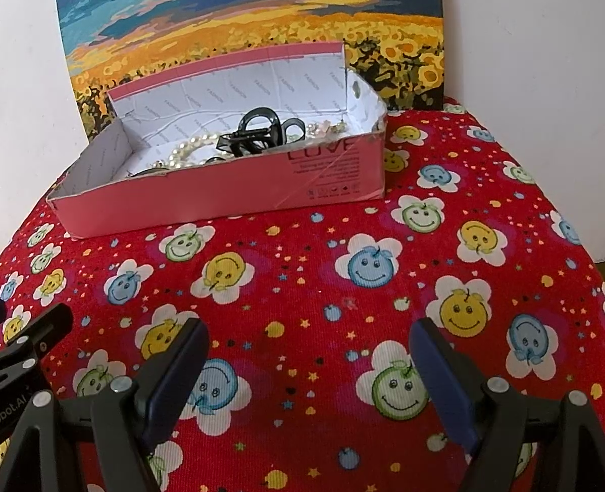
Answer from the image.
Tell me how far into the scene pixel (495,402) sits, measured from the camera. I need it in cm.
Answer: around 6.1 cm
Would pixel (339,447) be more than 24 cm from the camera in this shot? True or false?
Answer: false
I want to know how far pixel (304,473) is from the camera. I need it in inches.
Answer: around 3.9 in
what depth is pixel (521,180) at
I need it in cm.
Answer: around 21.0 cm
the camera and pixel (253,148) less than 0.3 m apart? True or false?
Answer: true
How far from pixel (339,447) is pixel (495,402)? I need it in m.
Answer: around 0.071 m
